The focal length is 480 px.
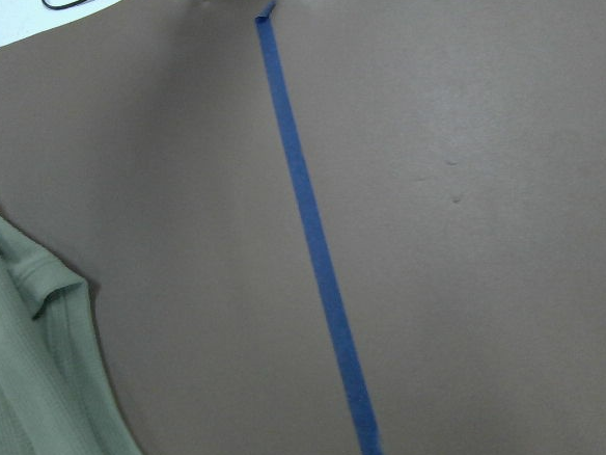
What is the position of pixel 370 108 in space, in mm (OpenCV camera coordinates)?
(39, -68, 275)

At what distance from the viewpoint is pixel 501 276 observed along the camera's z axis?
227 millimetres

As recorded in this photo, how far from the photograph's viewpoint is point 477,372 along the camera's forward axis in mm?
213

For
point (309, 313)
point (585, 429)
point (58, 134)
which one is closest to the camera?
point (585, 429)

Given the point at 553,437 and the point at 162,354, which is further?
the point at 162,354

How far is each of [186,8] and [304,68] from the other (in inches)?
4.12

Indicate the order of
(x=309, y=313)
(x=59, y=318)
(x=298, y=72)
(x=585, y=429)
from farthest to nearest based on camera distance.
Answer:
(x=298, y=72), (x=59, y=318), (x=309, y=313), (x=585, y=429)

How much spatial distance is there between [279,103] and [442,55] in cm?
9.8

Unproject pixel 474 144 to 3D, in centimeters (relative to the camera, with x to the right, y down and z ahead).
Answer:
(9.1, -4.4, 25.4)

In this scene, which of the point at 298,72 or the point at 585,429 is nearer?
the point at 585,429

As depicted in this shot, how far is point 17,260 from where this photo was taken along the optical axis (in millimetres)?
280

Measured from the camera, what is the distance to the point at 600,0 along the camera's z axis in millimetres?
272

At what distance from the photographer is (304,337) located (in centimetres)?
23.5

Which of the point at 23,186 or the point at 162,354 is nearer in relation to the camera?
the point at 162,354

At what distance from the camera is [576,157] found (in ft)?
0.791

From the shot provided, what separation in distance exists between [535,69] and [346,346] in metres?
0.182

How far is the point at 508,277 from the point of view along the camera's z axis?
0.741 feet

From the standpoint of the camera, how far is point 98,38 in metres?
0.342

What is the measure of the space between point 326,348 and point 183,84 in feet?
0.630

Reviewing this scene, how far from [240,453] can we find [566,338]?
0.510 feet

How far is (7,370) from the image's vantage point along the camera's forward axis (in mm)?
250

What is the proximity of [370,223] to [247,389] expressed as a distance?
4.05 inches

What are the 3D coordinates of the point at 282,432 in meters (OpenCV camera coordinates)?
(-0.009, 0.095, 0.220)
